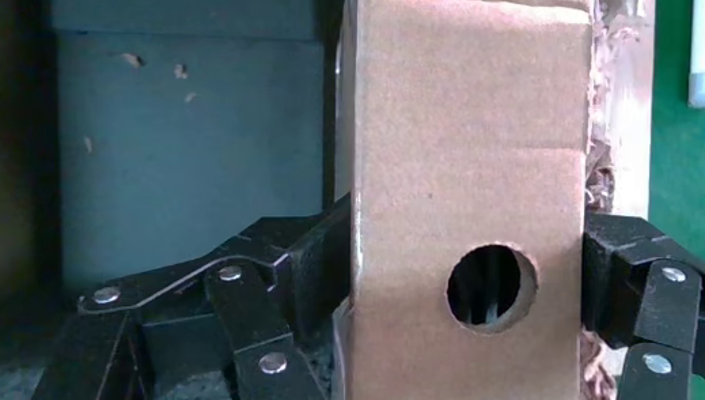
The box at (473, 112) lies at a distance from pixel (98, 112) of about 316 mm.
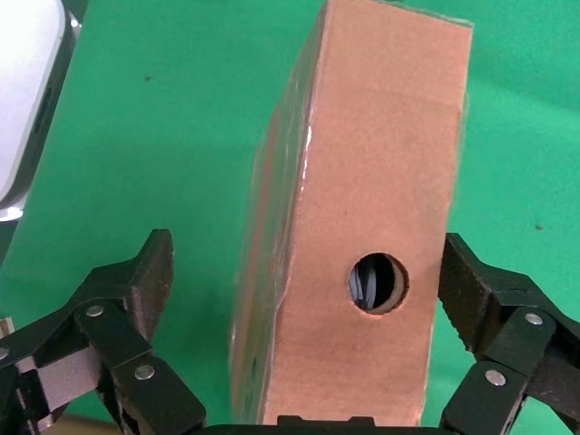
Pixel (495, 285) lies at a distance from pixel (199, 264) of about 282 mm.
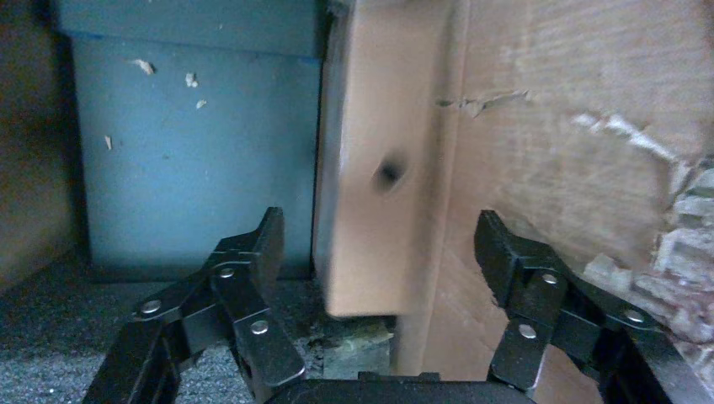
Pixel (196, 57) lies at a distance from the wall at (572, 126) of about 230 mm.
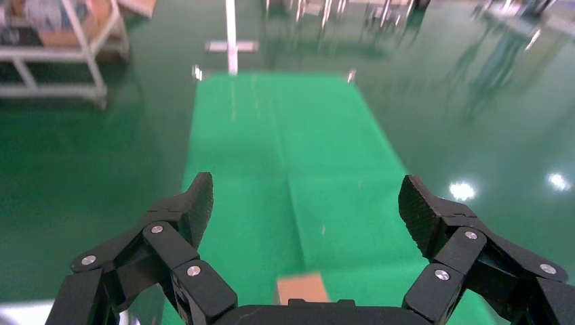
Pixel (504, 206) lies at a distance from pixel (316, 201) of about 565 mm.
